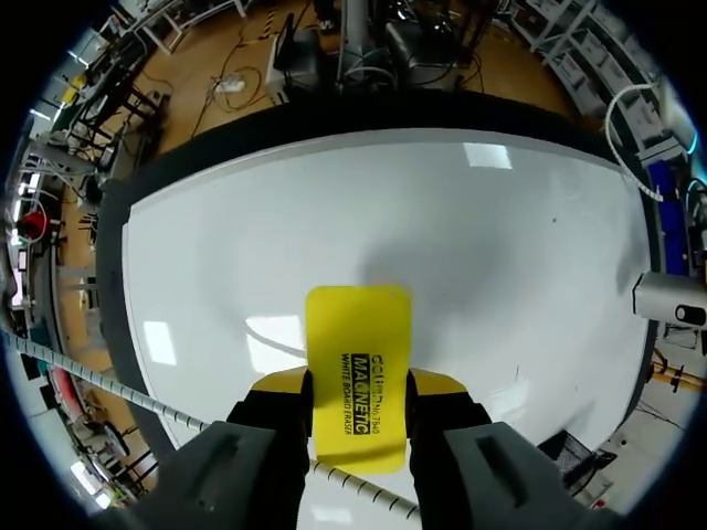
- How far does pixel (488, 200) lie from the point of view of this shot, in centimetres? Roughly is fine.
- 18 cm
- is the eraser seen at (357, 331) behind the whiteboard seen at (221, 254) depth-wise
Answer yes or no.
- no
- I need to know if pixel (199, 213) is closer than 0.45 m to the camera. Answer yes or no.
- yes
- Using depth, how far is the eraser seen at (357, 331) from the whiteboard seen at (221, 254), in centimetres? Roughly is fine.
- 16 cm
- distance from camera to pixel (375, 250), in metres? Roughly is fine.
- 0.18 m
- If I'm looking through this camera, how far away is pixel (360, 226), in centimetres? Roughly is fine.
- 18 cm
